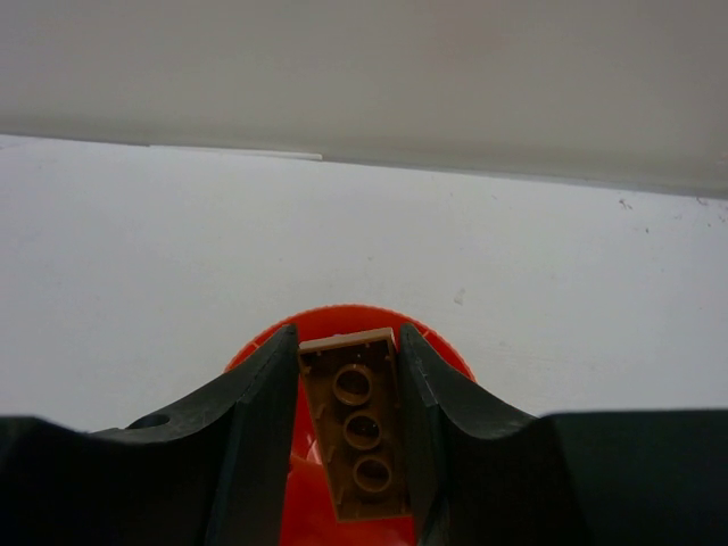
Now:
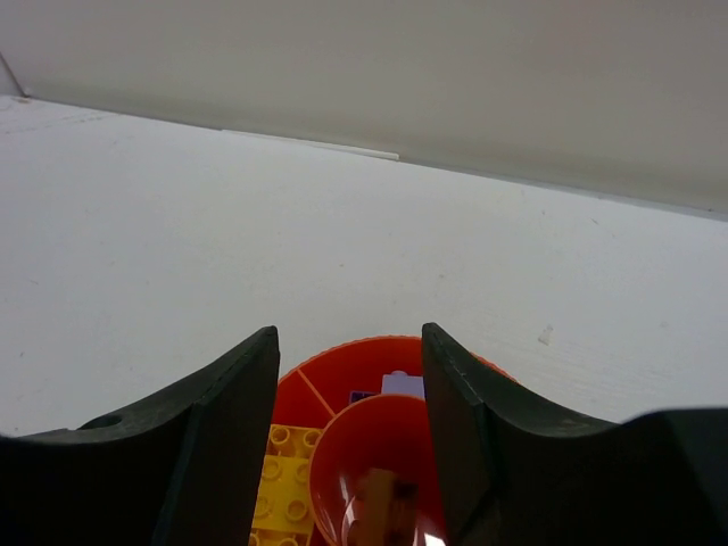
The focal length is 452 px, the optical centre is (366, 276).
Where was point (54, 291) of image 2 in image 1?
[4, 316]
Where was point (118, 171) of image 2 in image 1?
[50, 194]
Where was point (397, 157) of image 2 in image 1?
[321, 157]
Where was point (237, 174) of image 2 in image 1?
[171, 187]
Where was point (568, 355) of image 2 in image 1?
[479, 310]
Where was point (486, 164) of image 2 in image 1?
[400, 156]
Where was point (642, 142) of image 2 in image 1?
[525, 127]
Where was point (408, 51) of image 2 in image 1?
[318, 62]
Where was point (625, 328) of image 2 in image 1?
[522, 282]
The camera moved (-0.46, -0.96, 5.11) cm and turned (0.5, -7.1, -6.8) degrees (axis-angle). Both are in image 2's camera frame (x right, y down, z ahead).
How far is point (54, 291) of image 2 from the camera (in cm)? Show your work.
In image 1: (4, 316)
Lens distortion: small
With the camera's turn undone = (4, 316) rotated by (-0.5, 7.1, 6.8) degrees = (86, 280)
Parallax in x = 86 − 54 = 32 px
Pixels from centre = 86 − 366 = -280 px
Depth = (focal length × move right − pixels from centre × move ahead) / parallax = (452 × (-0.46) − (-280) × 5.11) / 32 = (-207.92 − (-1430.8)) / 32 = 1222.88 / 32 = 38.2 cm
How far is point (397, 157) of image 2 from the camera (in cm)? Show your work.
In image 1: (321, 157)
Lens distortion: small
With the camera's turn undone = (321, 157) rotated by (-0.5, 7.1, 6.8) degrees = (391, 160)
Parallax in x = 391 − 397 = -6 px, too small to triangulate
Estimated depth ≈ 50.4 cm
